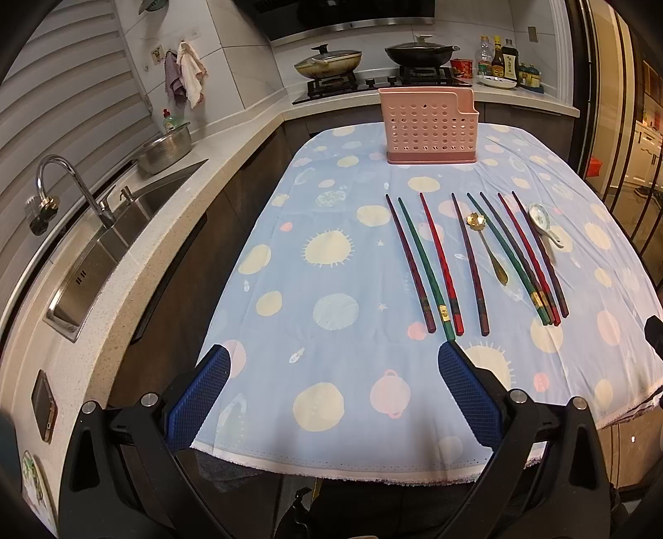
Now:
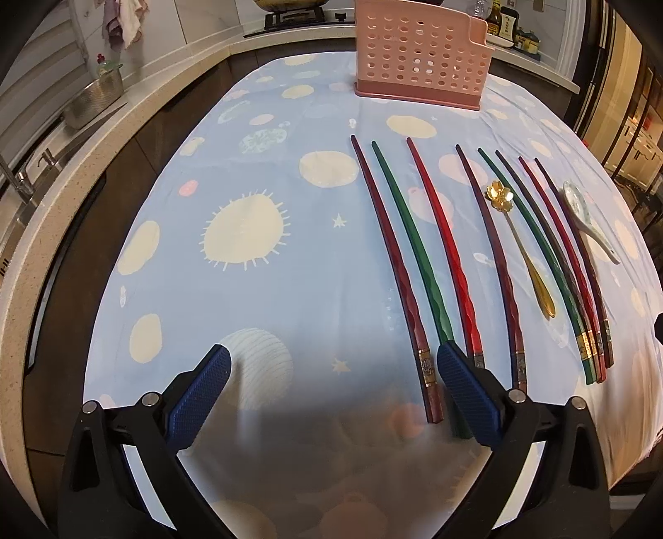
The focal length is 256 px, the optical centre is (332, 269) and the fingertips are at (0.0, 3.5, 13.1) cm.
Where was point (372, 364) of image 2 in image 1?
[398, 305]
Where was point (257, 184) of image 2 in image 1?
[332, 225]
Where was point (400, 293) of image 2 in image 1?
[412, 274]
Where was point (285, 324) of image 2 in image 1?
[353, 291]
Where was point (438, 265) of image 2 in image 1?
[433, 260]
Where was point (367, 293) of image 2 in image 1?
[395, 274]
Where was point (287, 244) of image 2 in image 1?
[353, 255]
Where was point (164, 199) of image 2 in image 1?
[269, 232]
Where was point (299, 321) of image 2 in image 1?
[361, 289]
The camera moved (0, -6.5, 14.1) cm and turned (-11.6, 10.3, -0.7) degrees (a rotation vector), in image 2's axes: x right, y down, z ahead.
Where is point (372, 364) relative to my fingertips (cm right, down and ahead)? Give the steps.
Same point in image 1: (398, 305)
Lens distortion: small
Without the rotation = (398, 305) rotated by (11.6, -10.3, 0.7) degrees = (350, 253)
Disparity in y = 253 - 364 = -111 px
Pixels from centre = 253 - 269 = -16 px
Depth = (focal length * move down - pixels from centre * move ahead) / disparity = (256 * (-6.5) - (-16) * 14.1) / (-111) = (-1664 - (-225.6)) / (-111) = -1438.4 / (-111) = 13.0 cm
Right of the camera: about 2.2 cm
Down from the camera: about 5.1 cm
From the fingertips = (right, down, depth) - fingertips = (2.2, 5.1, 13.0) - (0.0, 3.5, 13.1) = (2.2, 1.6, -0.1) cm
Between the fingers? maybe
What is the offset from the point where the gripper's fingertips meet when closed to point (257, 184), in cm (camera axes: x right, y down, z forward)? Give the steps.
Same point in image 1: (332, 225)
Lens distortion: too large to triangulate
Estimated depth: about 19.6 cm
Right of the camera: about -6.2 cm
Down from the camera: about -7.0 cm
From the fingertips = (right, down, depth) - fingertips = (-6.2, -7.0, 19.6) - (0.0, 3.5, 13.1) = (-6.2, -10.5, 6.5) cm
Between the fingers? no
